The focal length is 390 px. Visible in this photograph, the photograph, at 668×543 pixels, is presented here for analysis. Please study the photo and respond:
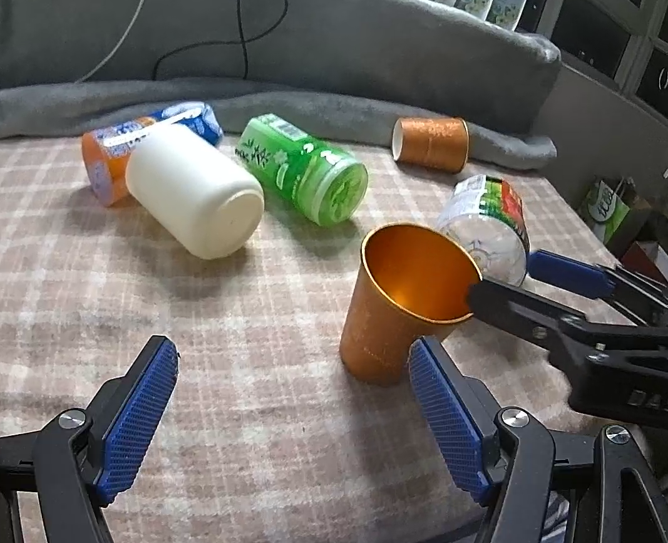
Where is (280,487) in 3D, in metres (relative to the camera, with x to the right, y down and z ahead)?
(-0.025, 0.114, 0.179)

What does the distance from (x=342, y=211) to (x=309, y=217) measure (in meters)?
0.030

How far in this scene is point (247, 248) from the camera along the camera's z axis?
296 millimetres

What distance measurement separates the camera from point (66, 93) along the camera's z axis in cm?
31.4

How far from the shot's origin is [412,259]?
0.228 m

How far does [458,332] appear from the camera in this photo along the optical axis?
0.939ft

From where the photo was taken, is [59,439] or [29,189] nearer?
[59,439]

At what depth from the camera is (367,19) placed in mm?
389

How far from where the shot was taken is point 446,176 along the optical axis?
46.6 cm

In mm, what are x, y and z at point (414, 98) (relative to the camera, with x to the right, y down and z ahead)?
(116, -235, 486)

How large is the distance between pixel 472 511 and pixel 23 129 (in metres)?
0.538

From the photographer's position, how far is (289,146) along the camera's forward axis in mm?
314

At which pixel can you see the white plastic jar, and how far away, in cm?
[194,193], 23.3 cm

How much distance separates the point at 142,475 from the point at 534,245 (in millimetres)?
436

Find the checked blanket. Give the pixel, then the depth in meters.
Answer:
[19, 324], 0.187 meters

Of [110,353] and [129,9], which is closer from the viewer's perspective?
[110,353]

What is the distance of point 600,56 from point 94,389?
2095 millimetres

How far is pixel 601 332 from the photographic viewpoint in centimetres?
11.1

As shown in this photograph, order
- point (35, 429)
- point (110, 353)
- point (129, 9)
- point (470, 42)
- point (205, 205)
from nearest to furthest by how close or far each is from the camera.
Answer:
point (35, 429) → point (110, 353) → point (205, 205) → point (129, 9) → point (470, 42)
